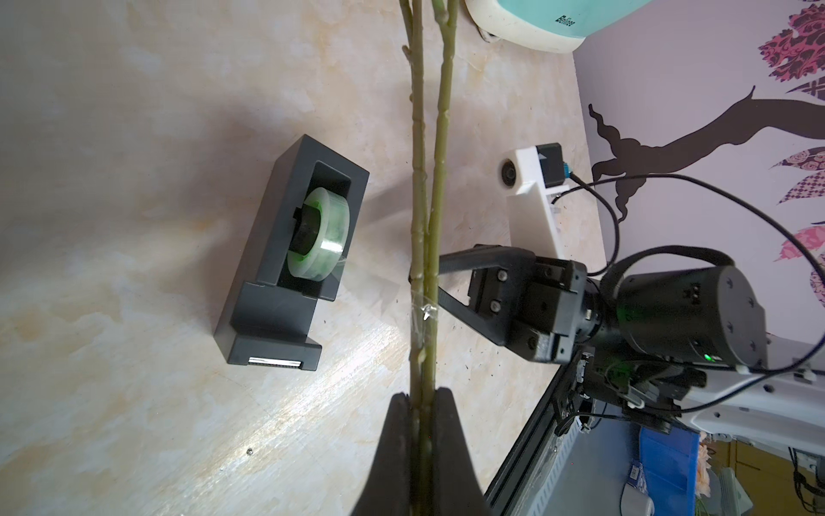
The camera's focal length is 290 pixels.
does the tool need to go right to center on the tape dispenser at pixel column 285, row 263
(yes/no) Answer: No.
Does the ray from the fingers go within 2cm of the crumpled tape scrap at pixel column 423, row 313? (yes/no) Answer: No.
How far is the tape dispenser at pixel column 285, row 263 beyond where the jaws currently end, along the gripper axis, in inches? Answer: Approx. 2.8in.
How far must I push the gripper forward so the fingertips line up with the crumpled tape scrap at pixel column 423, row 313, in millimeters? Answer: Approx. 7mm.
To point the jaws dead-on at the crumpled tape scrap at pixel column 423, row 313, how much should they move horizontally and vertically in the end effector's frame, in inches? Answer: 0.1in right, then 1.3in up.
